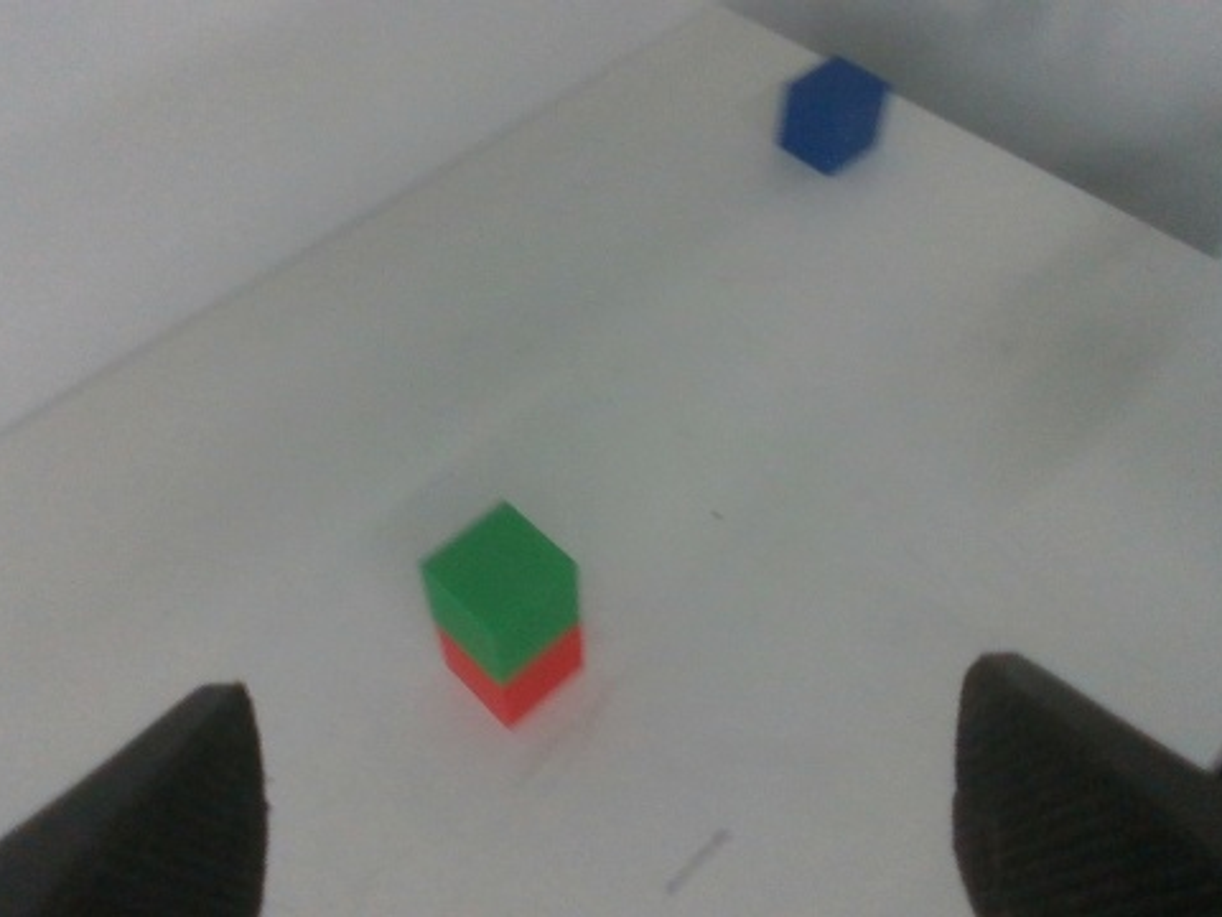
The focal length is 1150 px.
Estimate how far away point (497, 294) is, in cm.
75.5
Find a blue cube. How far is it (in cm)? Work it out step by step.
Pixel: (833, 115)
Endpoints: (785, 92), (874, 137)
Apparent size = √((874 − 785)² + (137 − 92)²) = 100 px
Real size ≈ 6.8 cm
Depth = focal length × real size / apparent size = 1150 × 6.8 / 100 = 78.2 cm
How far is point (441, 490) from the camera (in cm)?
66.5
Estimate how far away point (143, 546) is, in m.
0.660
